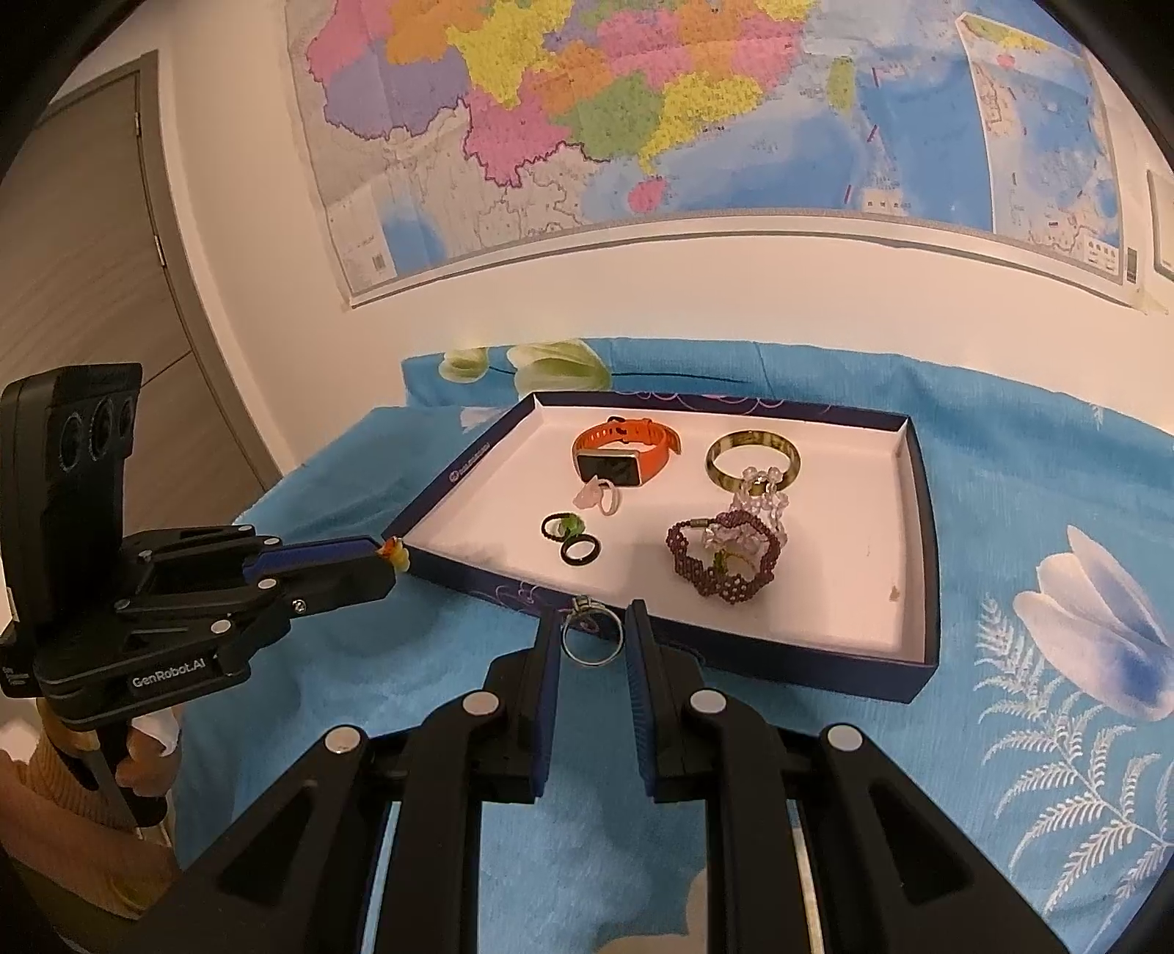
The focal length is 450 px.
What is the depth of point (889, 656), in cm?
15.6
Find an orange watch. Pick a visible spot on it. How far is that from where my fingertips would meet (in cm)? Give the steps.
Where the fingertips would meet: pixel (593, 631), depth ≈ 12.9 cm
Orange watch: pixel (629, 468), depth ≈ 27.7 cm
Forward = object depth − fingertip depth = 27.7 − 12.9 = 14.8 cm
Right of the fingertips ≈ 2.4 cm
Down from the fingertips ≈ -6.1 cm
Straight-line distance = √(forward² + right² + down²) = √(14.8² + 2.4² + (-6.1)²) = 16.2 cm
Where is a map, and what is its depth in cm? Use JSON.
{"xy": [467, 130], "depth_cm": 31.6}
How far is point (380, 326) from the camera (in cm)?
56.9
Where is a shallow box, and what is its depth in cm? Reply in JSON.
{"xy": [845, 617], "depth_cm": 17.8}
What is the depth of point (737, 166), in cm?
24.9
